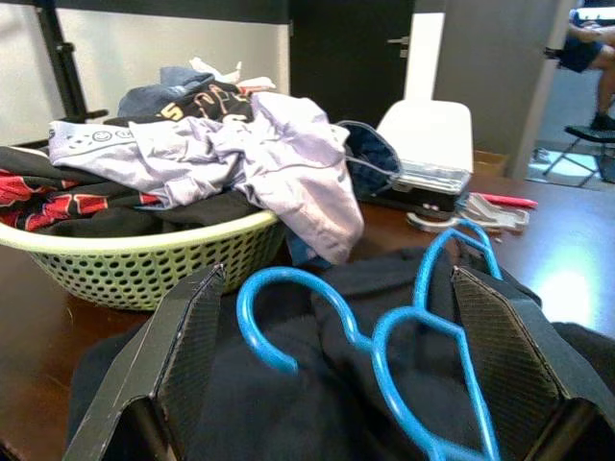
- Checking: how far is the point at <559, 338> from my camera right now? Use millimetres. Format: JSON
- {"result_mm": 75}
- In terms of depth, which comes first from the camera: the point at <612, 303> or the point at <512, 349>? Format: JSON
- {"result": "point at <512, 349>"}
- distance camera the point at <419, 236>
Use millimetres. Format: JSON
- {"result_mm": 456}
- Looking at this photo, what's the depth of the point at <50, 145>? Use millimetres. Format: JSON
- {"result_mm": 301}
- Give me the difference in range between the point at <316, 255> and the point at <397, 266>, the first being farther. Use millimetres. Format: JSON
- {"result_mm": 55}
